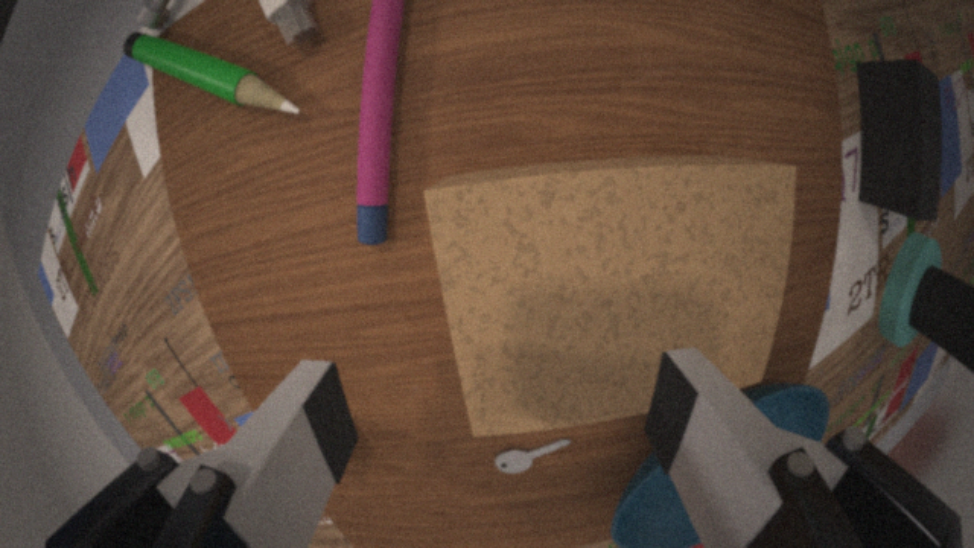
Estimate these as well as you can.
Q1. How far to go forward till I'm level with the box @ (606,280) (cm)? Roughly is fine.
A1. ~2 cm

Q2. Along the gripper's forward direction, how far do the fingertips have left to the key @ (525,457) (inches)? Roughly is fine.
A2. ~3 in

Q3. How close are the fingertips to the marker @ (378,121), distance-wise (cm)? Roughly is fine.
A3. ~9 cm

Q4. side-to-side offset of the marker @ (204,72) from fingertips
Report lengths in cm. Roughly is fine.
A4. 12 cm left

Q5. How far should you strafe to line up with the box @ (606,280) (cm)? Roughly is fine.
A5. 3 cm right

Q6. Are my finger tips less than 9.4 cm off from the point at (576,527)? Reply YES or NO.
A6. NO

